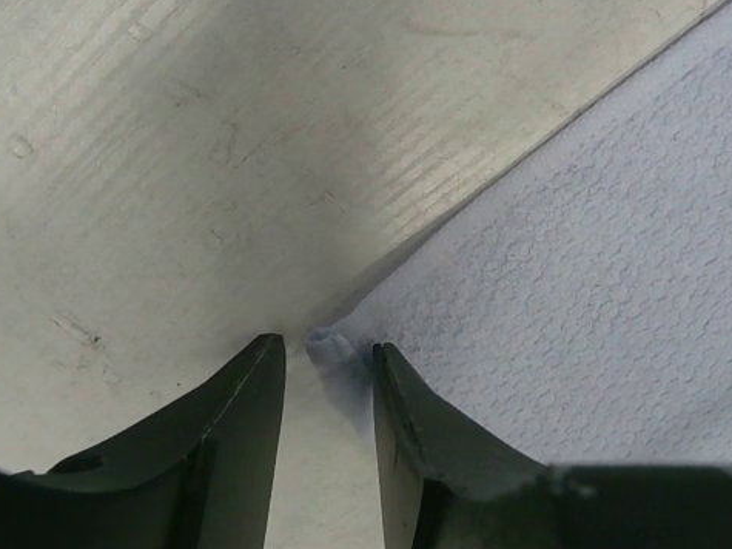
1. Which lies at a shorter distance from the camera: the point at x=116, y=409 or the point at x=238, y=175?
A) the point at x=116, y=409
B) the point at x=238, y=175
B)
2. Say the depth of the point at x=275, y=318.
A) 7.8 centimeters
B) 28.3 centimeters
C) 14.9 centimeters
C)
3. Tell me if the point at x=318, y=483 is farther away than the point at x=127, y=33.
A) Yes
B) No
A)
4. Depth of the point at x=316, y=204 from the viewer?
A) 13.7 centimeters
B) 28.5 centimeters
A)
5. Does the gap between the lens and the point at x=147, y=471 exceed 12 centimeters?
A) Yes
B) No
B)
